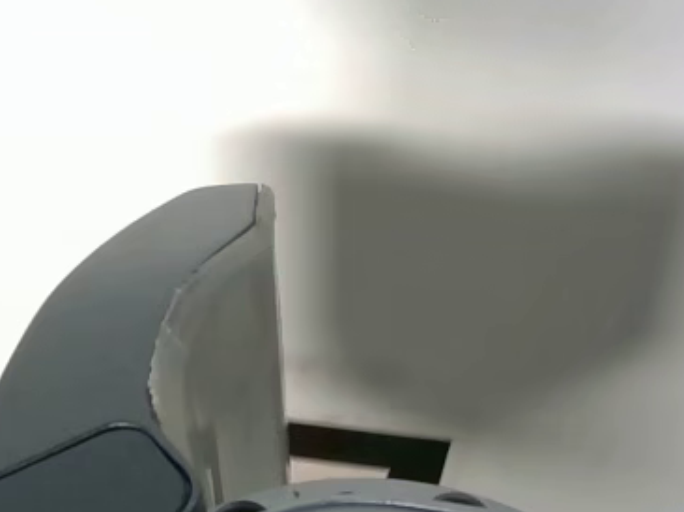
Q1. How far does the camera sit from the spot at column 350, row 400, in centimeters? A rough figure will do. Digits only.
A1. 23

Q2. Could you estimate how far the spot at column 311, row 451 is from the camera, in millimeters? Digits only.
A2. 247

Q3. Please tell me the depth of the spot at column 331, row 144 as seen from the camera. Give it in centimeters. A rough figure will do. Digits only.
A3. 19

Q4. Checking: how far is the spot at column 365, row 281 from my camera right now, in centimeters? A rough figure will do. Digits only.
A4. 21

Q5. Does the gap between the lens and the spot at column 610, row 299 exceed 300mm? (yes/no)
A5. No.

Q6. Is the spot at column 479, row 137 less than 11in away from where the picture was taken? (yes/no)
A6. Yes.

